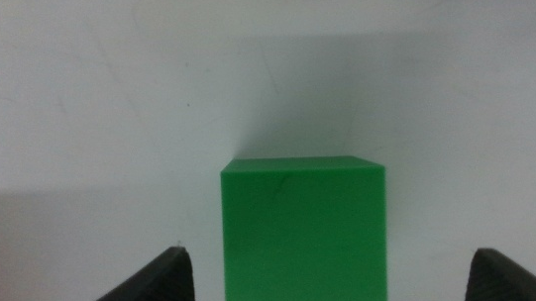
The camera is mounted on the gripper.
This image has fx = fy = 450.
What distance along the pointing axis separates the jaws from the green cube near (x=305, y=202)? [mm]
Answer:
24 millimetres
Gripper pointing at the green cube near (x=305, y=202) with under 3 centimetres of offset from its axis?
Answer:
Yes
